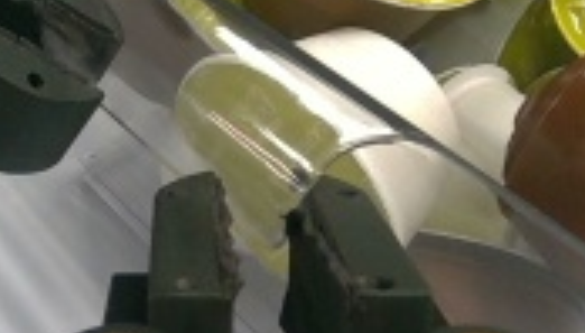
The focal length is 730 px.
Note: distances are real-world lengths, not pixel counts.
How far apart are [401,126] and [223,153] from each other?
0.032 metres

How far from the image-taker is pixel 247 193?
0.366ft

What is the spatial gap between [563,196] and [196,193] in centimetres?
5.0

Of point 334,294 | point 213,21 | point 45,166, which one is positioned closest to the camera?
point 334,294

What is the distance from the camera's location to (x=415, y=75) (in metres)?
0.114

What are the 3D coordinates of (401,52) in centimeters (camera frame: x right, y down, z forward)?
(1.6, -1.7, 11.6)

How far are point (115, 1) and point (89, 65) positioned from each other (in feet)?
0.041

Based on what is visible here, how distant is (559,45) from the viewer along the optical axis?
0.531ft

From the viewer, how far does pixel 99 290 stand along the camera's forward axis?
0.193 metres

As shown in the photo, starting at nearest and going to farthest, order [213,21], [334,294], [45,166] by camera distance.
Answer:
[334,294], [213,21], [45,166]

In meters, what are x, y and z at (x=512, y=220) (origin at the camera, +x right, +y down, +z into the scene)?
(0.024, 0.006, 0.085)

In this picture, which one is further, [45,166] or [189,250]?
[45,166]

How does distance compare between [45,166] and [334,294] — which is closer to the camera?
[334,294]

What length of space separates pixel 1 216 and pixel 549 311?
166 millimetres

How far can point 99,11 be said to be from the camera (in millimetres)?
115

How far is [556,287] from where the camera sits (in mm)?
84

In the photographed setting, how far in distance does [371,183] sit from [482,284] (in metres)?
0.018

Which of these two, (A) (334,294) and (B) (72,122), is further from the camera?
(B) (72,122)

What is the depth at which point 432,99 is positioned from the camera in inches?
4.46

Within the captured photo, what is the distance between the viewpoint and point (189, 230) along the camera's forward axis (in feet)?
0.272

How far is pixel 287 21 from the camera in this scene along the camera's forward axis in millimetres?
135

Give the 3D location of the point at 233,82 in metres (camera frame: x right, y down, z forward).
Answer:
(-0.009, -0.012, 0.104)
